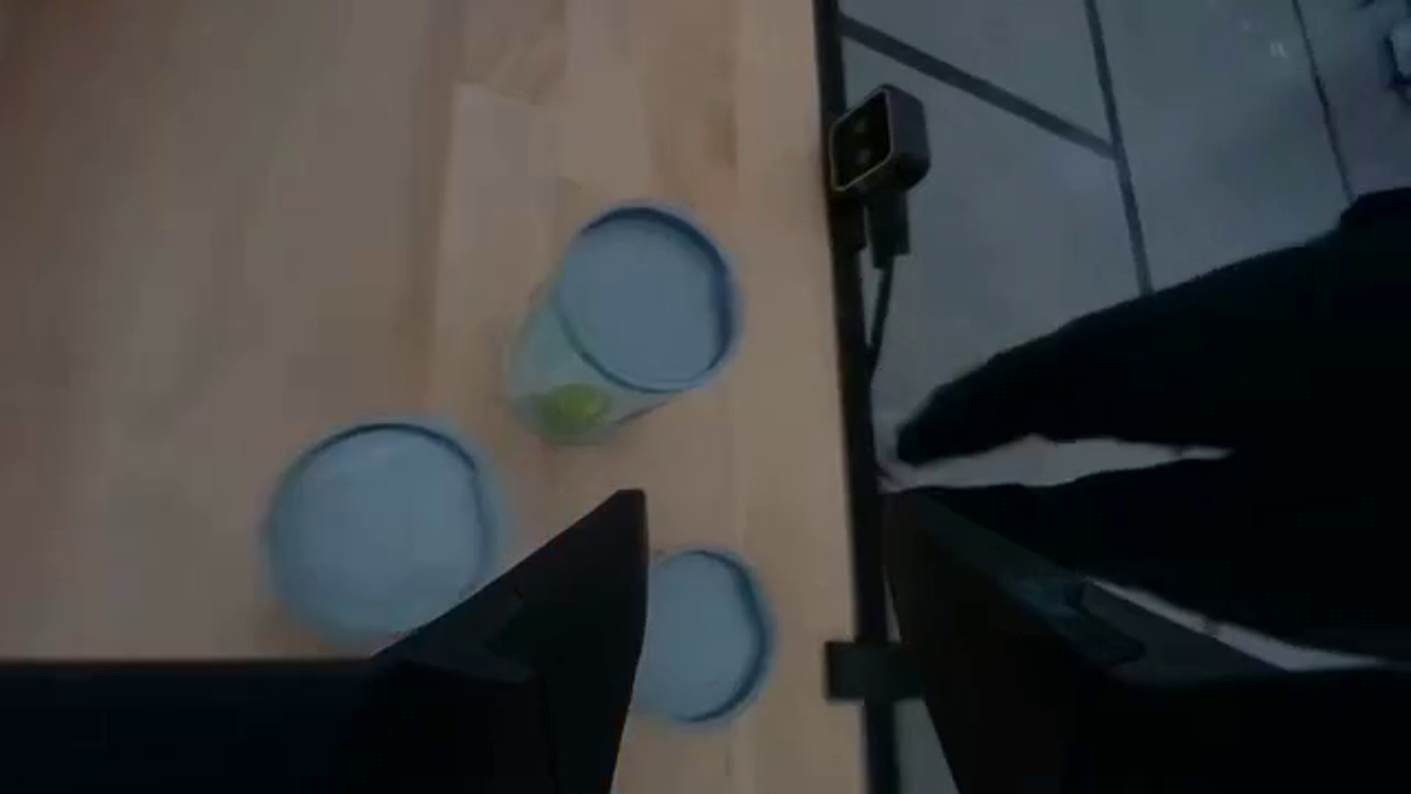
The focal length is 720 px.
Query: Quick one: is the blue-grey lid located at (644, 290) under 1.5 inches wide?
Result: No
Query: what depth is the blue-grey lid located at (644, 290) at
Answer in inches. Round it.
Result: 9
